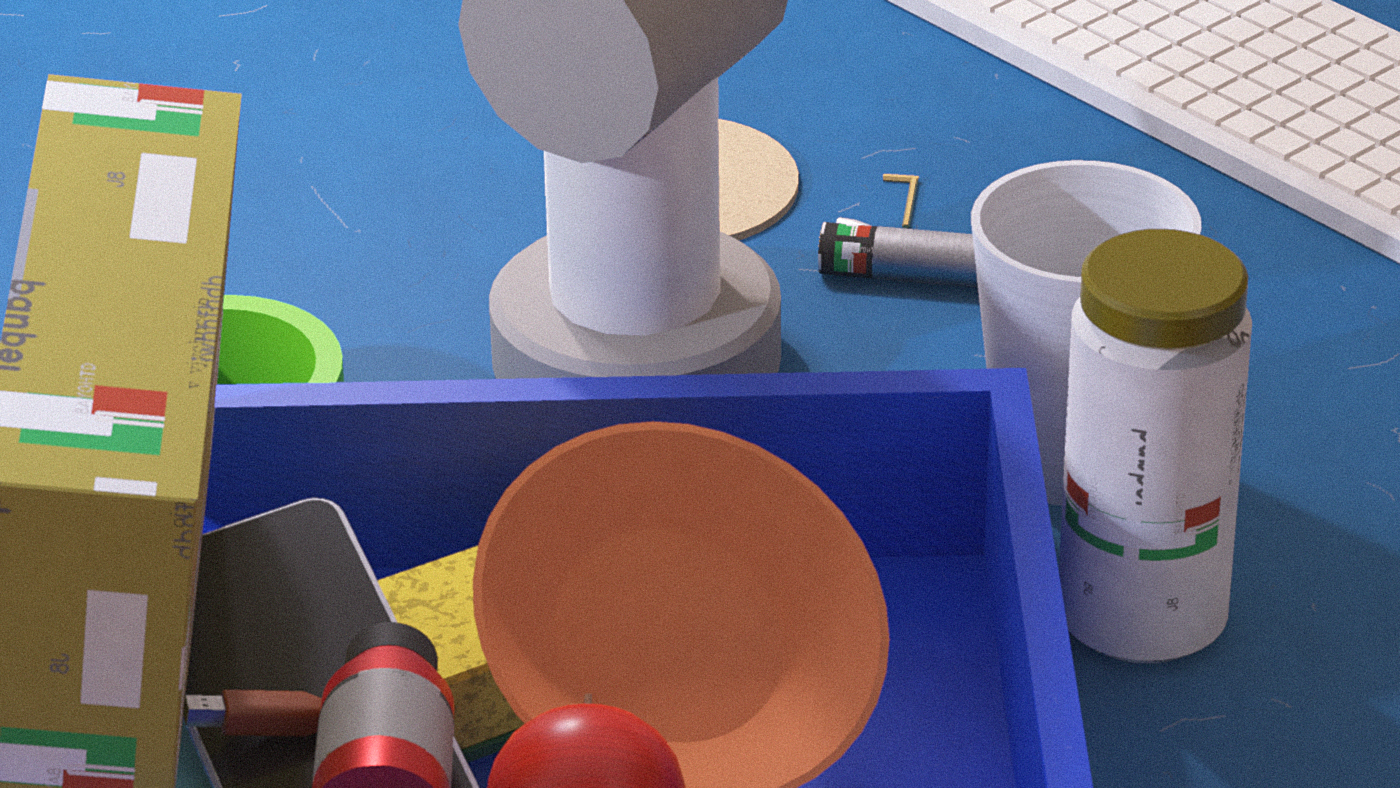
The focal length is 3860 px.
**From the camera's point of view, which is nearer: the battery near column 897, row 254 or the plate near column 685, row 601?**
plate

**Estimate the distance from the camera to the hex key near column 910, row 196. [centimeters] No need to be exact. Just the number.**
160

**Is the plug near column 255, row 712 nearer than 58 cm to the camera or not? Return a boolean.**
False

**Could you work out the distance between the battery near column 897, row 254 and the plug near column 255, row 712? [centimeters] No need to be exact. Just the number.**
41

